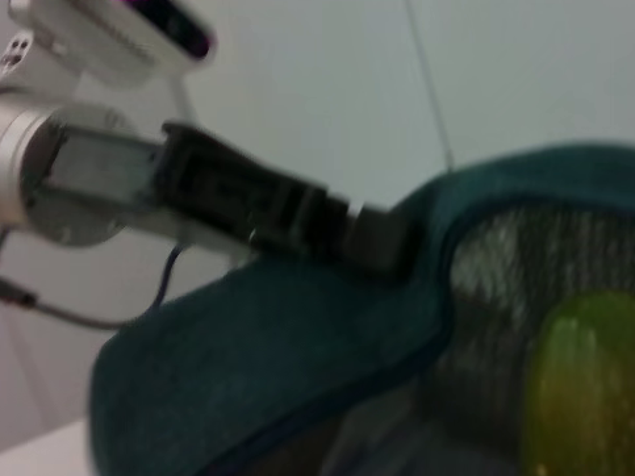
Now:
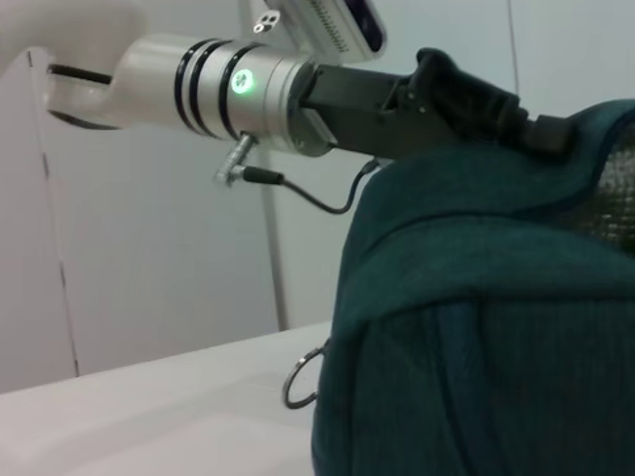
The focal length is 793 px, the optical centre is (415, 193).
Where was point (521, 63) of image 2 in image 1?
[425, 40]
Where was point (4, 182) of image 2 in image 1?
out of view
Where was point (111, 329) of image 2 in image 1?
[61, 360]
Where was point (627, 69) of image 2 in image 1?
[542, 42]
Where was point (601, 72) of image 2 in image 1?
[513, 48]
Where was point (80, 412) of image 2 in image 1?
out of view
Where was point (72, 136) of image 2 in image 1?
out of view
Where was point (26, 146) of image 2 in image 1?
out of view
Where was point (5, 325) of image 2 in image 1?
out of view
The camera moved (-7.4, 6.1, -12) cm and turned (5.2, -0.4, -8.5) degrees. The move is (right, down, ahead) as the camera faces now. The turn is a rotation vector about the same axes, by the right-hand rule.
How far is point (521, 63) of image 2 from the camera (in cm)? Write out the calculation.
Same point in image 1: (425, 40)
Lens distortion: small
With the camera's turn undone = (425, 40) rotated by (-5.2, 0.4, 8.5) degrees = (447, 117)
Shift in x = 447 - 521 = -74 px
Pixels from centre = 447 - 415 = 32 px
Depth = (focal length * move right - pixels from centre * move ahead) / shift = (793 * (-7.4) - 32 * (-12)) / (-74) = (-5868.2 - (-384)) / (-74) = -5484.2 / (-74) = 74.1 cm
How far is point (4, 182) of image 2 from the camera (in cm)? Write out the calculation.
Same point in image 1: out of view, so can't triangulate
Estimated depth ~ 129.0 cm
